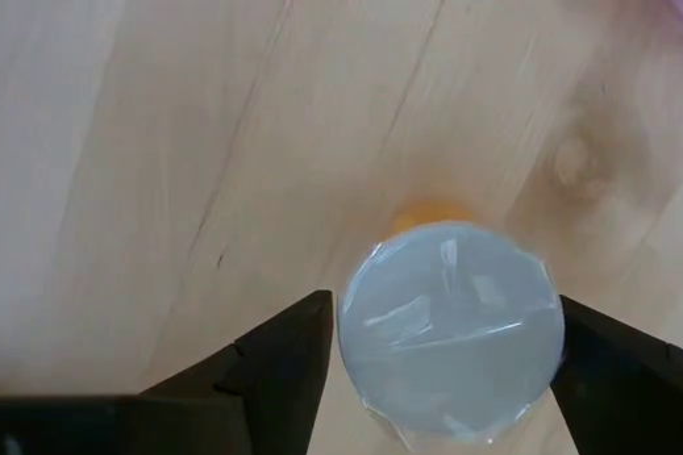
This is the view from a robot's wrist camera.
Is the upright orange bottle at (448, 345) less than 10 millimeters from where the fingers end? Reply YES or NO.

NO

